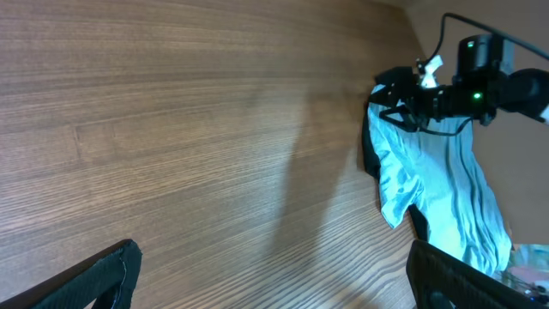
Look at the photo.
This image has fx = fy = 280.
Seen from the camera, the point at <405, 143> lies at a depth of 60.6 centimetres.
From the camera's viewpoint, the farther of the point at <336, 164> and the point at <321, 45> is the point at <321, 45>.
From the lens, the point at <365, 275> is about 47.3 centimetres away.
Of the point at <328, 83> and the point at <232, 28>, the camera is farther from the point at <328, 83>.
